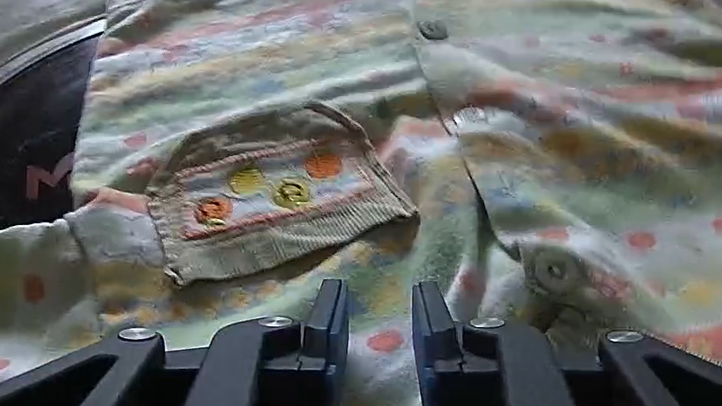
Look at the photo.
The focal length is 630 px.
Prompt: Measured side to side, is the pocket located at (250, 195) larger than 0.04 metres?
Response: yep

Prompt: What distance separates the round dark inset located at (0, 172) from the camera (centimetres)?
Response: 23.2

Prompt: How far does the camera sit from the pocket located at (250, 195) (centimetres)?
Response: 21.5

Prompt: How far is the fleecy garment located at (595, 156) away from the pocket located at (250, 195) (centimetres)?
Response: 12.3

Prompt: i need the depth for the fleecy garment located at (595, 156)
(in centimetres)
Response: 21.8

